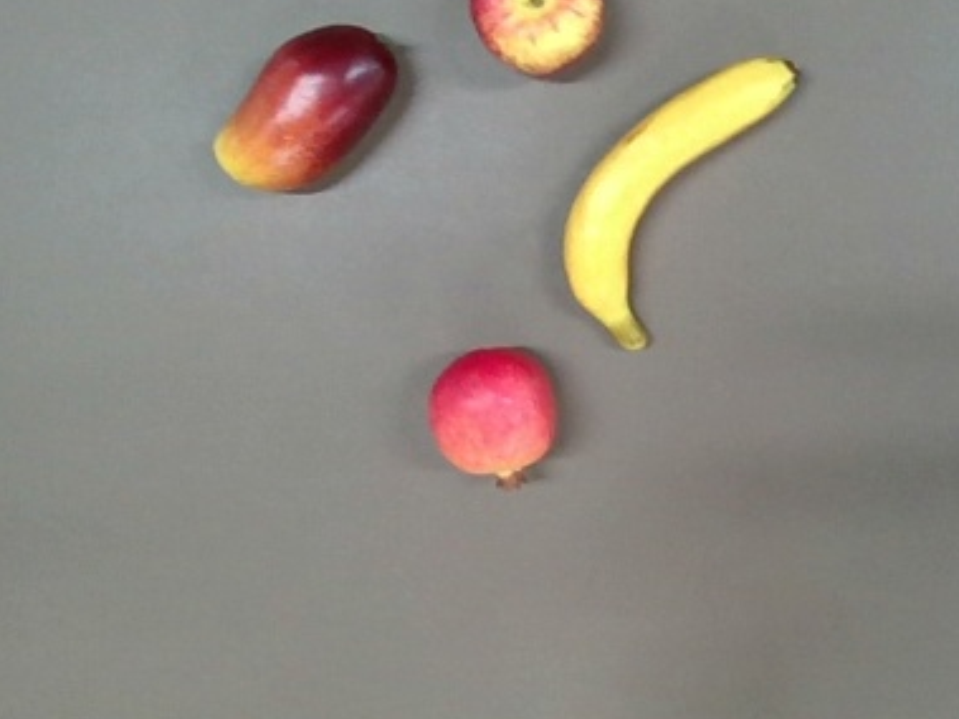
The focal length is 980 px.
If a printer prints this photo starting from its top edge, which of the red-and-yellow apple or the yellow banana gets printed first?
=> The red-and-yellow apple.
If the gripper ignored the item closer to the image's bottom edge, which of the pomegranate or the red-and-yellow apple would it pick?
=> The red-and-yellow apple.
Counting pixel rows from the top of the image, which of the pomegranate or the yellow banana has the lower row index?
=> The yellow banana.
If the red-orange mango is pushed straight away from the pomegranate, which way does the red-orange mango slide in the image, left or right?
=> Left.
Numbering the items starting from the image's left edge, which gets number 1, the red-orange mango or the yellow banana?
=> The red-orange mango.
If the camera pans right, does the yellow banana leave the frame earlier or later than whatever is at the centre right now?
=> Later.
